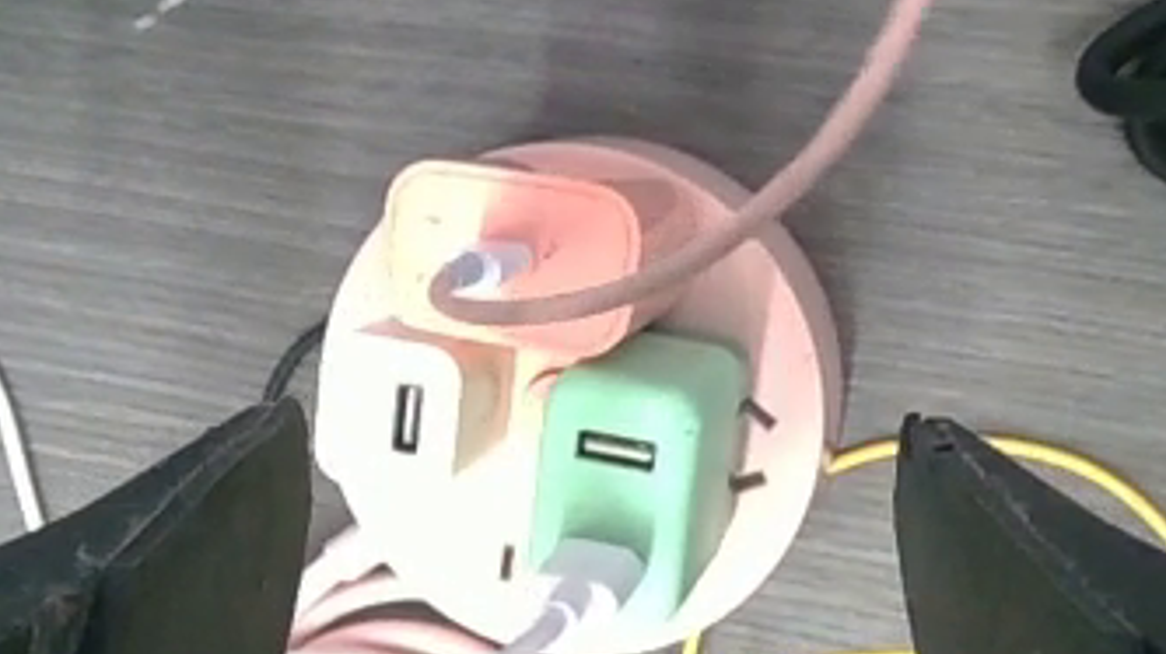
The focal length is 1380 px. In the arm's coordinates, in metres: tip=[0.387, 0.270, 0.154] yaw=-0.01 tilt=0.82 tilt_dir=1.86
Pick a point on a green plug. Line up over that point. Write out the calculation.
Green plug: at (639, 424)
Going straight down, the gripper lands at: (776, 327)
Error right in the image ≈ -0.012 m
Error up in the image ≈ -0.009 m
Image right, in the arm's axes = (cos(yaw), sin(yaw)) = (cos(-0.01), sin(-0.01)) = (1.000, -0.010)
Image up, in the arm's axes = (-sin(yaw), cos(yaw)) = (0.010, 1.000)
Move = error right × image right + error up × image up = -0.012 × (1.000, -0.010) + (-0.009) × (0.010, 1.000) = (-0.012, -0.009) m
Target = tip + move = (0.387, 0.270) + (-0.012, -0.009) = (0.375, 0.261) m
Distance to move = √((-0.012)² + (-0.009)²) = 0.015 m
Lined up before moving (within 0.02 m)? 0.015 < 0.02, so yes
